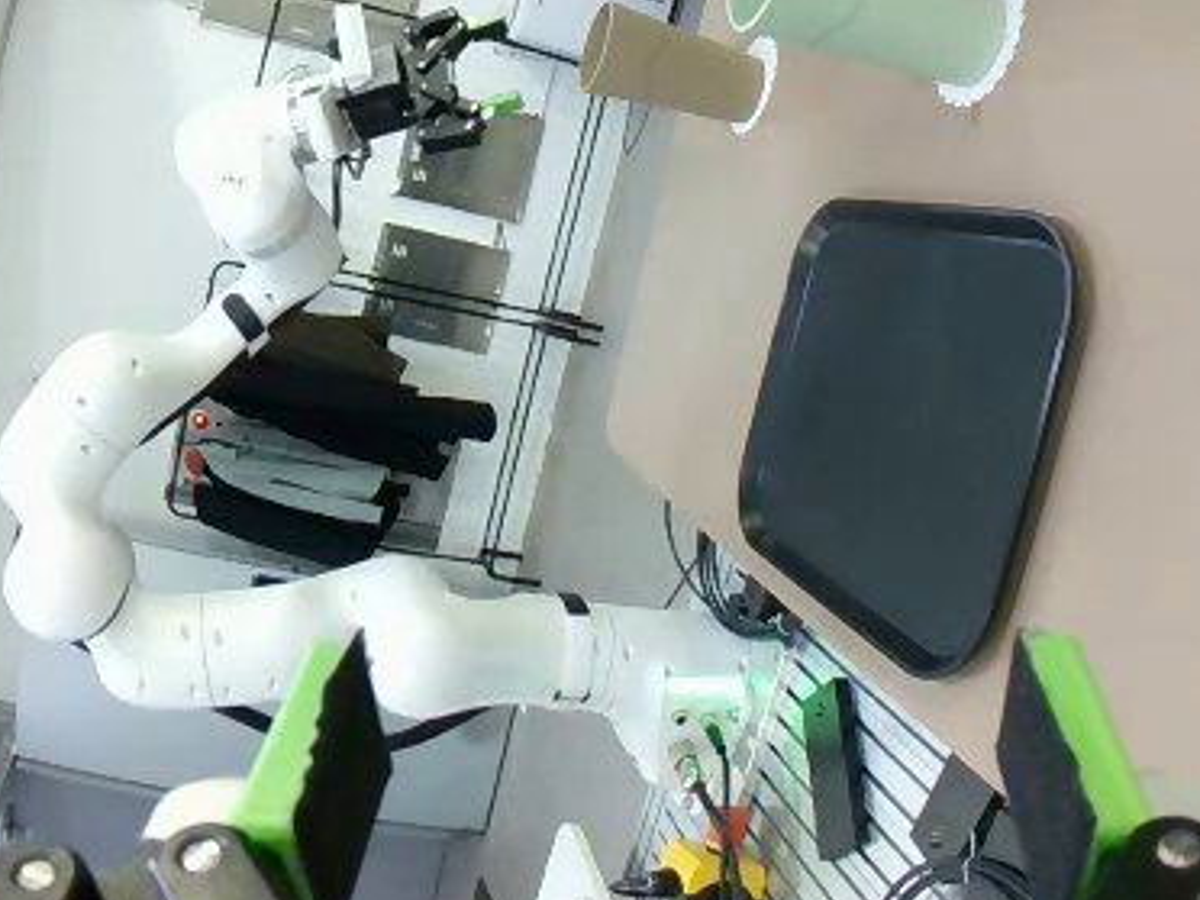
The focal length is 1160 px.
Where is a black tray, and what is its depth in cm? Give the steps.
Position in the image: (898, 446)
Endpoints: (854, 625), (958, 208)
Size in the image = sqrt((958 - 854)^2 + (625 - 208)^2) = 430 px
True size ≈ 26.5 cm
Depth = focal length * true size / size in the image = 1160 * 26.5 / 430 = 71.5 cm
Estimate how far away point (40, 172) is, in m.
4.195
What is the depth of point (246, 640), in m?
0.963
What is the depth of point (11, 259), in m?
4.212
